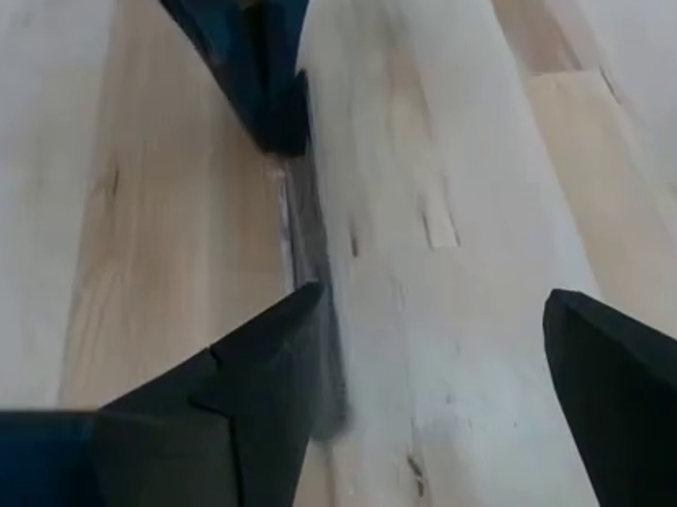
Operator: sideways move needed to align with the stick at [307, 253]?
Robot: 38 mm to the left
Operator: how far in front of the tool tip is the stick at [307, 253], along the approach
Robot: 72 mm
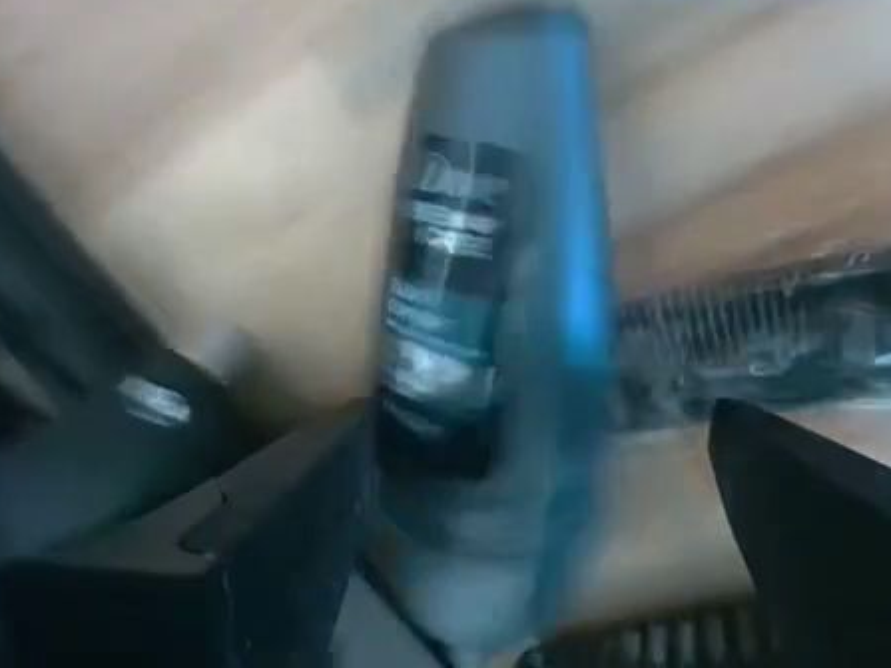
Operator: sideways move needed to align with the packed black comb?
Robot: 54 mm to the right
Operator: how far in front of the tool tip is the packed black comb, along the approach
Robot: 12 mm
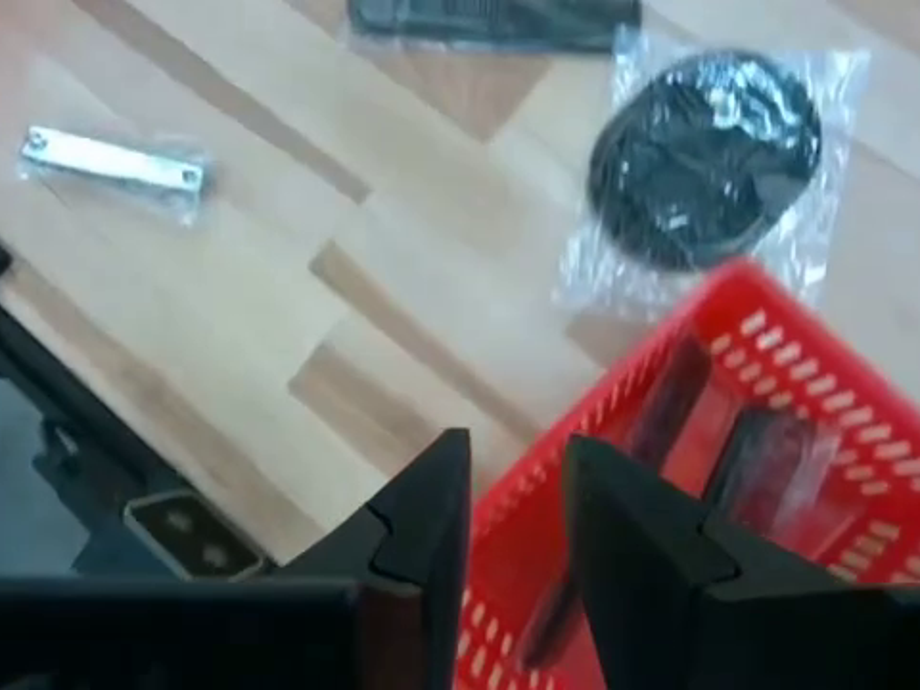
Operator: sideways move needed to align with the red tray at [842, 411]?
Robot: 109 mm to the right
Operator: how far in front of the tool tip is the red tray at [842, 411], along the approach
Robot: 79 mm
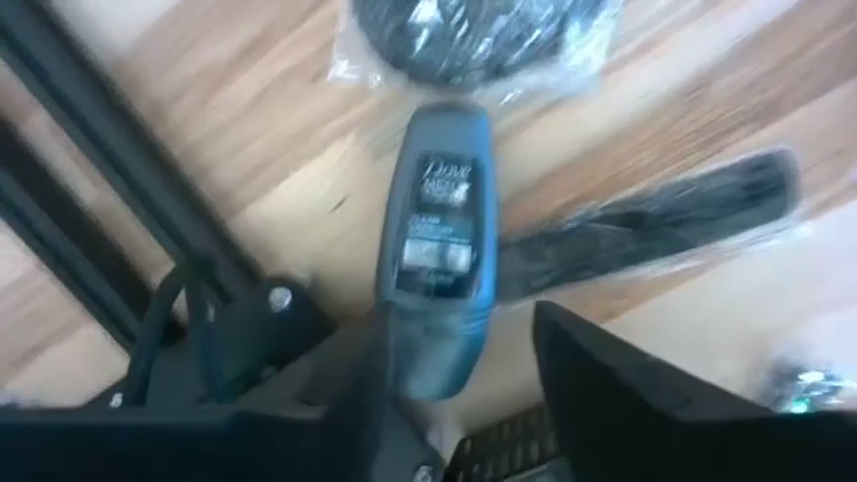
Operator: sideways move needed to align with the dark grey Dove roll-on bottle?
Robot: 8 mm to the left
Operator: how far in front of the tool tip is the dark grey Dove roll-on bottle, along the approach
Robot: 47 mm
